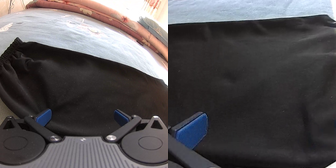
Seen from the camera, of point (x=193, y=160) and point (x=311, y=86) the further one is point (x=311, y=86).
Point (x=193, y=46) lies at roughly 298 millimetres from the camera.
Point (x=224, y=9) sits 410 millimetres from the camera.
